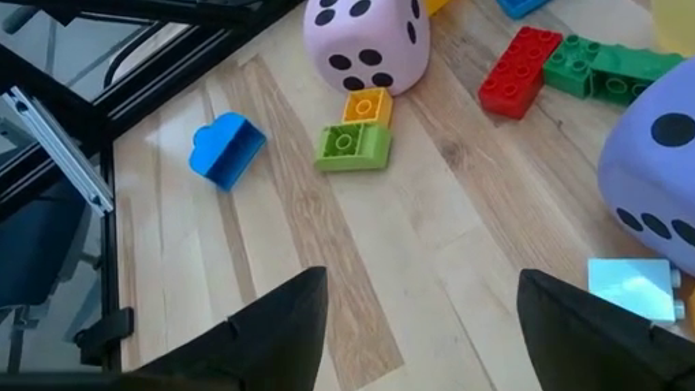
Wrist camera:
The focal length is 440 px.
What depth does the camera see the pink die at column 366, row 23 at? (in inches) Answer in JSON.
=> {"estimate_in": 12.3}
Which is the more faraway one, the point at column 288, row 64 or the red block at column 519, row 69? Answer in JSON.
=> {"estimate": "point at column 288, row 64"}
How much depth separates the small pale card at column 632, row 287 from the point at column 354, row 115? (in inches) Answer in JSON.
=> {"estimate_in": 6.0}
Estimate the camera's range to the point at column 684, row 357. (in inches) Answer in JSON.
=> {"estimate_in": 2.3}
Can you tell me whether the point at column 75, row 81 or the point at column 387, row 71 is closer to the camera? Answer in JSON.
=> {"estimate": "point at column 387, row 71"}
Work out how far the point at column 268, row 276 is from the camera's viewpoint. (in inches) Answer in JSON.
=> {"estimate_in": 13.9}
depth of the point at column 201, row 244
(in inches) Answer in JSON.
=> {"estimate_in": 15.9}
